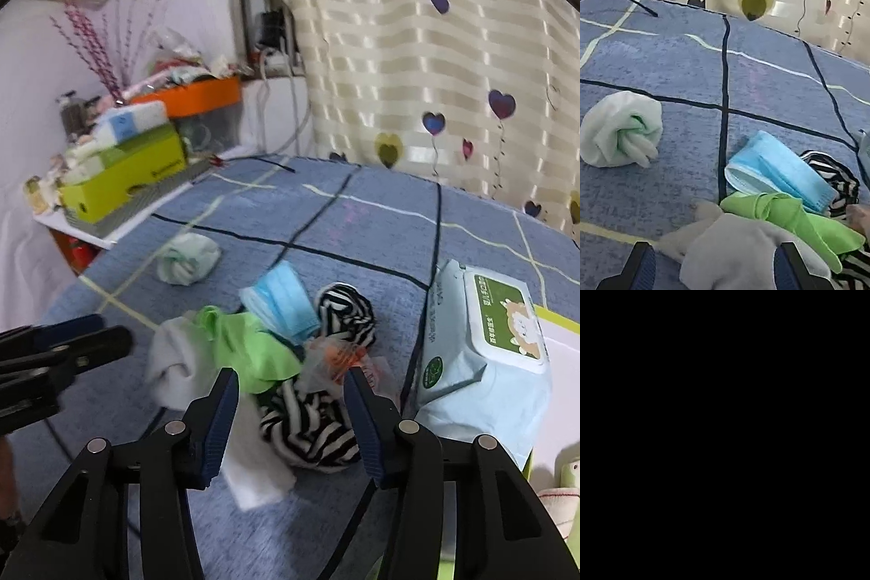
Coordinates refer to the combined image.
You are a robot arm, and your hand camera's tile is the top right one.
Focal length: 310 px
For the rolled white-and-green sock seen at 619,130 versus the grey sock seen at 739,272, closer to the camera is the grey sock.
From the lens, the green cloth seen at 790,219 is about 0.170m away.
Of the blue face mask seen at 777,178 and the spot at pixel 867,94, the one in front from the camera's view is the blue face mask seen at 777,178.
